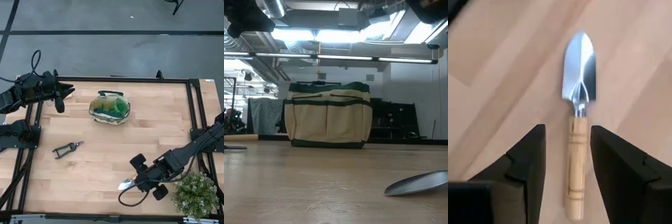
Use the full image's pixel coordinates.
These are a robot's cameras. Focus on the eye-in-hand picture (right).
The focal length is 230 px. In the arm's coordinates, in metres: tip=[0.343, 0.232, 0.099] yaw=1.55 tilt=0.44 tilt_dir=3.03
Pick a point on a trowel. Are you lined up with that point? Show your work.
Trowel: pixel (578, 133)
Spot straight below the gripper: (556, 125)
Offset right in the picture ≈ 0.021 m
Offset up in the picture ≈ -0.008 m
Picture right, in the arm's axes = (cos(yaw), sin(yaw)) = (cos(1.55), sin(1.55)) = (0.021, 1.000)
Picture up, in the arm's axes = (-sin(yaw), cos(yaw)) = (-1.000, 0.021)
Move = offset right * picture right + offset up * picture up = 0.021 * (0.021, 1.000) + (-0.008) * (-1.000, 0.021) = (0.008, 0.021) m
New position = tip + move = (0.343, 0.232) + (0.008, 0.021) = (0.351, 0.253) m
Length of the move = sqrt(0.008^2 + 0.021^2) = 0.022 m
Lined up (within 0.02 m)? 0.022 >= 0.02, so no
